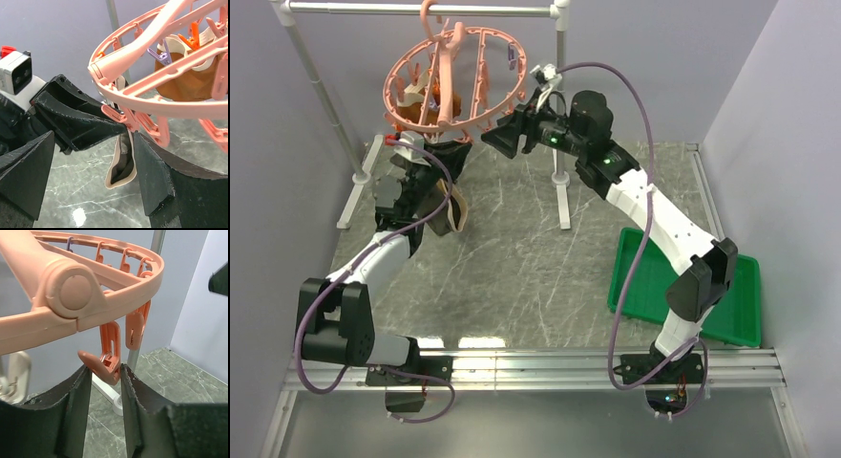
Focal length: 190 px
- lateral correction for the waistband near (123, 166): Right
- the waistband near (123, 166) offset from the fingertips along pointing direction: 4.3 in
